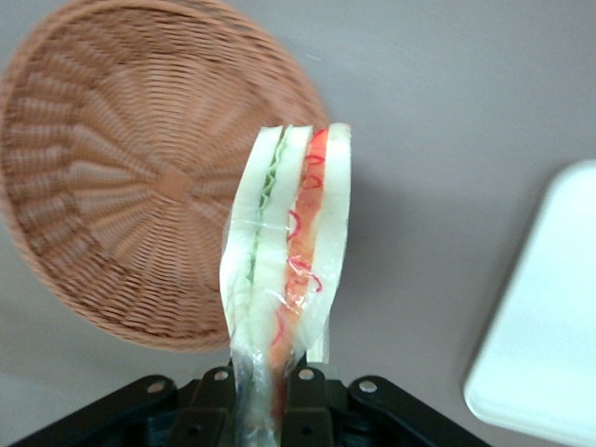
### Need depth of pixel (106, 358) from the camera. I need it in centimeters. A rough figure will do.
41 cm

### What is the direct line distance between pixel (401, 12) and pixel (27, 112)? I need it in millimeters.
316 mm

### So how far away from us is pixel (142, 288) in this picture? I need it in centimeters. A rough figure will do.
37 cm

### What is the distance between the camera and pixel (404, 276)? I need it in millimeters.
348 mm

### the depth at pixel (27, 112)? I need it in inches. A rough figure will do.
12 in

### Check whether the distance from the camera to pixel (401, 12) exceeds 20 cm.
yes

